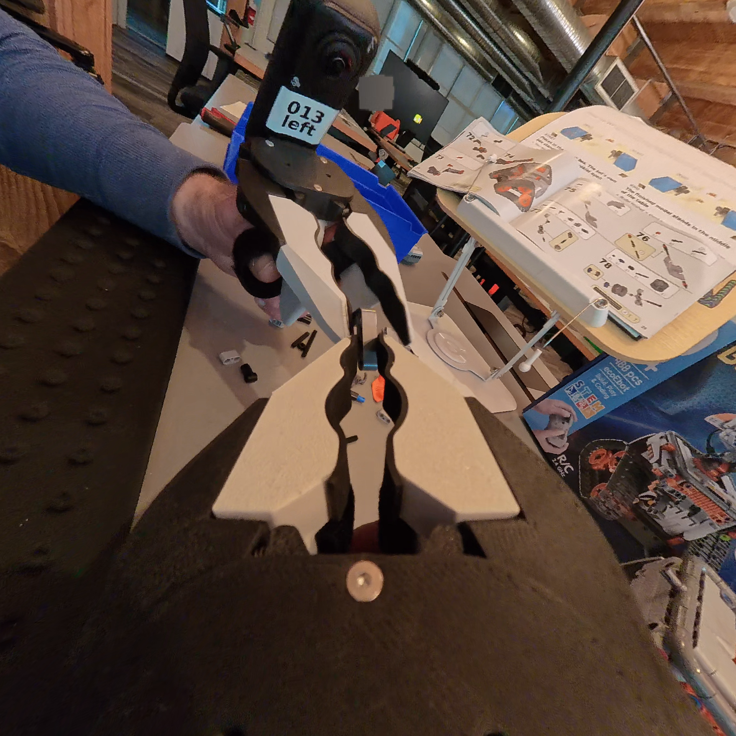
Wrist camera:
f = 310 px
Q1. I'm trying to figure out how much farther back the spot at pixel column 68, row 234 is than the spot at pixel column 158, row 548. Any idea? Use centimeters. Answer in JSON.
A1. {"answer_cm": 17.8}

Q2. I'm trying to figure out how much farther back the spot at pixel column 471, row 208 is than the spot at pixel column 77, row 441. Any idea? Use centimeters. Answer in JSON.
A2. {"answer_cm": 22.0}

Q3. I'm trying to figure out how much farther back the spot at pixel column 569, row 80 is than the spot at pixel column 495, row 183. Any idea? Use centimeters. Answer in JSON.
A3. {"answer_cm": 52.0}

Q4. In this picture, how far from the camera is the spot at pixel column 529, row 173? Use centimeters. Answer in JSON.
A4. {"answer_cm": 36.9}

